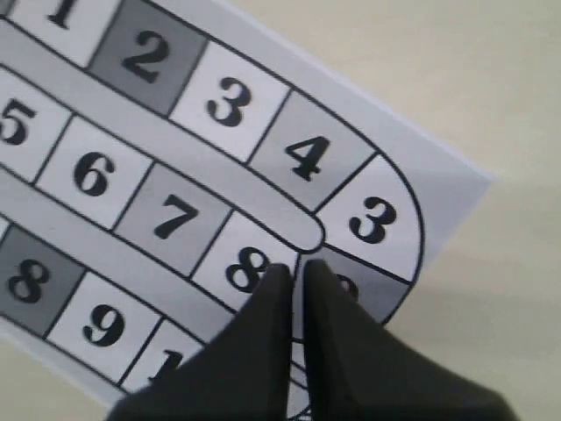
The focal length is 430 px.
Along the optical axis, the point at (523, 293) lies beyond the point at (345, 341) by 0.13 m.
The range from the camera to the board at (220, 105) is 0.21 m.
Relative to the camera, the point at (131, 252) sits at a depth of 0.22 m.
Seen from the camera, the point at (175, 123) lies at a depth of 0.22 m.
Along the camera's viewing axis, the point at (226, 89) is 0.21 m out.
